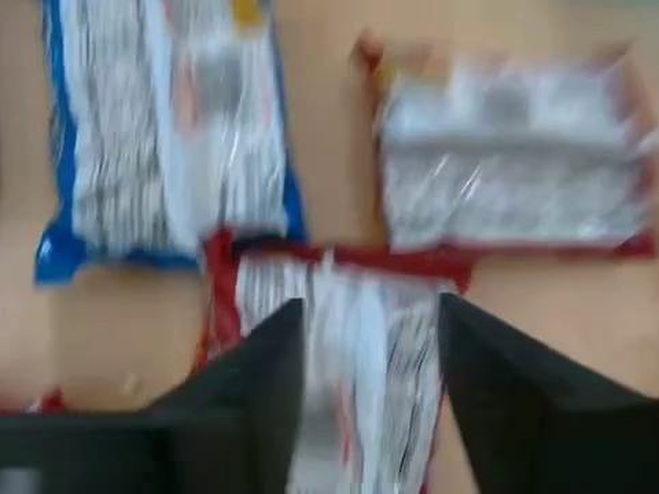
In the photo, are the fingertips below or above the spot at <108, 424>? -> In the photo, the fingertips are above the spot at <108, 424>.
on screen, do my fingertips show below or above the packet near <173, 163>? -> In the image, the fingertips are below the packet near <173, 163>.
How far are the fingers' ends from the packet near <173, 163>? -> About 11.4 cm from the packet near <173, 163>.
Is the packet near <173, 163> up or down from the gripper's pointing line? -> The gripper should go up.
